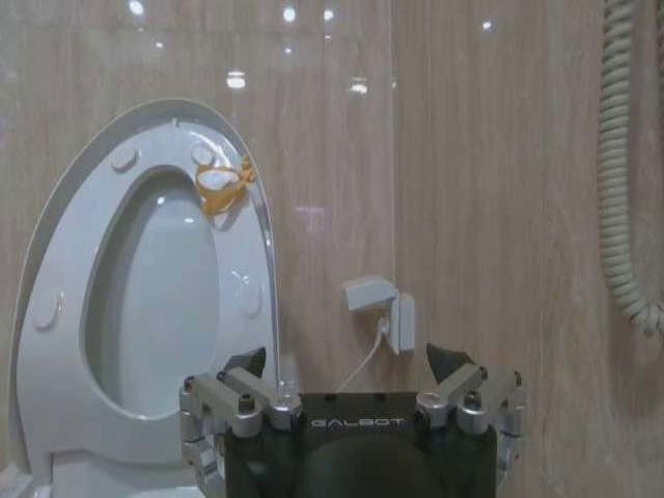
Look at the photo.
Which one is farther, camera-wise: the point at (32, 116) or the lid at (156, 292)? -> point at (32, 116)
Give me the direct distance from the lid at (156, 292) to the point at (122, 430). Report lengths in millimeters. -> 166
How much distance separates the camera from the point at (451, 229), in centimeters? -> 55.1
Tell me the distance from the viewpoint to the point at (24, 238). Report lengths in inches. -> 29.4
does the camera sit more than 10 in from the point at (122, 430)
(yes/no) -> yes
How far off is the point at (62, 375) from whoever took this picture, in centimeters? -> 47.4
